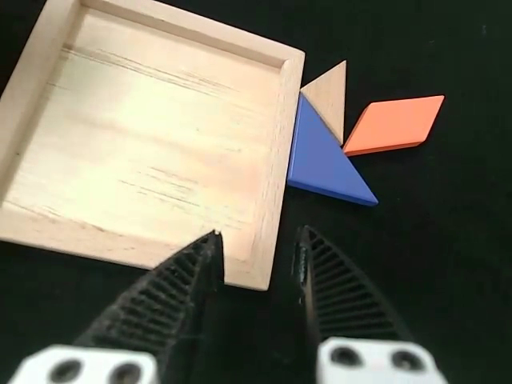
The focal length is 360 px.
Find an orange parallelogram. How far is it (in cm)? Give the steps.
Location: (394, 123)
Edge pixels: (390, 101), (397, 148)
Size in pixels = √((397 - 390)² + (148 - 101)²) = 48 px
Actual size ≈ 2.6 cm
Depth = focal length · actual size / size in pixels = 360 · 2.6 / 48 = 19.5 cm
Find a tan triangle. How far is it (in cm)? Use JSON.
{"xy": [330, 96], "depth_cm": 18.8}
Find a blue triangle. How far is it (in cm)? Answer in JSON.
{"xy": [324, 160], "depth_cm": 17.7}
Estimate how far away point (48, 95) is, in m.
0.156
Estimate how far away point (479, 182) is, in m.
0.200
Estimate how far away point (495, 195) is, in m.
0.201
